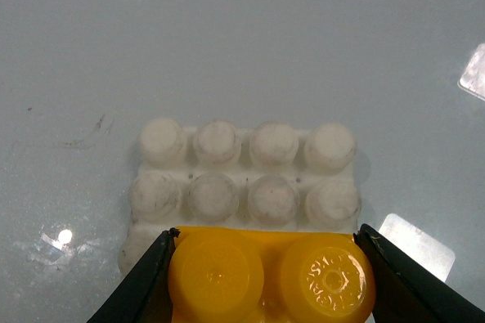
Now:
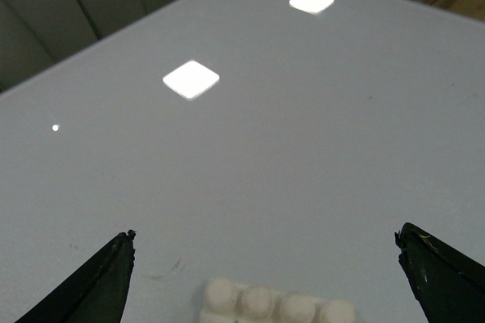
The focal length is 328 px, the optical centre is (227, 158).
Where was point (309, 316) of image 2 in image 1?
[291, 150]
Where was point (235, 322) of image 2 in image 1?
[190, 176]
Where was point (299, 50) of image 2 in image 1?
out of view
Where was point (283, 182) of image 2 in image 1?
[238, 0]
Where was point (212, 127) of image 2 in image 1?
out of view
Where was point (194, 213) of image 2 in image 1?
[117, 54]
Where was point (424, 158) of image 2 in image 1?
out of view
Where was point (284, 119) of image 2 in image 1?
out of view
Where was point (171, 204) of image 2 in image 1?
[82, 47]
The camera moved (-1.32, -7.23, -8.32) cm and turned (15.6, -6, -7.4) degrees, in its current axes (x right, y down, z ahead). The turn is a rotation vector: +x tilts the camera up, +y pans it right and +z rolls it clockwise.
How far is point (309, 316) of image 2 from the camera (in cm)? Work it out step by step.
In image 1: (291, 150)
Lens distortion: small
With the camera's turn undone = (291, 150) rotated by (-15.6, 6, 7.4) degrees = (325, 253)
Shift in y = 253 − 316 = -63 px
Pixels from centre = 253 − 158 = 95 px
Depth = (focal length × move down − pixels from centre × move ahead) / shift = (328 × (-7.23) − 95 × (-8.32)) / (-63) = (-2371.44 − (-790.4)) / (-63) = -1581.04 / (-63) = 25.1 cm
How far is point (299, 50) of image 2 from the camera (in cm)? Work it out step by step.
In image 1: out of view, so can't triangulate
Estimated depth ≈ 50.7 cm
